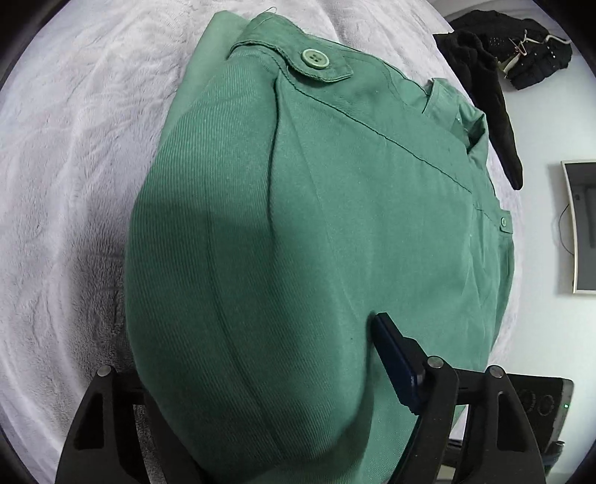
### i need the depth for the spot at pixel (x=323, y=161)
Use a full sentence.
From the viewpoint of this photo, the spot at pixel (x=323, y=161) is 4.5 in away.

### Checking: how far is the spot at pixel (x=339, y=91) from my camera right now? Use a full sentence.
From the lens, the spot at pixel (x=339, y=91) is about 4.8 in away.

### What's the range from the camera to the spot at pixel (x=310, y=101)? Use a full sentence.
In this image, the depth of the spot at pixel (x=310, y=101) is roughly 4.4 in.

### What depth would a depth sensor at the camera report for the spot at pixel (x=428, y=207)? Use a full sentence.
From the viewpoint of this photo, the spot at pixel (x=428, y=207) is 6.4 in away.

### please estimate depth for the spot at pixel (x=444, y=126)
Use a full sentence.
The spot at pixel (x=444, y=126) appears at a camera distance of 7.7 in.

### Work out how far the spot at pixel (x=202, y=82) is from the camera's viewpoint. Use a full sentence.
In camera coordinates, the spot at pixel (x=202, y=82) has a depth of 3.2 in.

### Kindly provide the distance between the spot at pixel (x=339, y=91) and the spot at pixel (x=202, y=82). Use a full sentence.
Measured point to point, the spot at pixel (x=339, y=91) and the spot at pixel (x=202, y=82) are 3.4 in apart.

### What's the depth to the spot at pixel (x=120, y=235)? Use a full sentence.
The spot at pixel (x=120, y=235) appears at a camera distance of 3.4 in.

